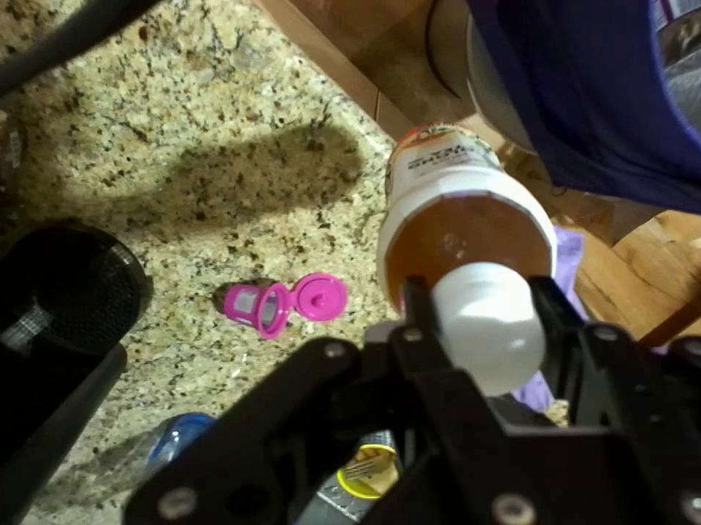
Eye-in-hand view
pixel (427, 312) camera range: 144 mm
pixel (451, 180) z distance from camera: 175 mm
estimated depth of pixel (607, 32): 310 mm
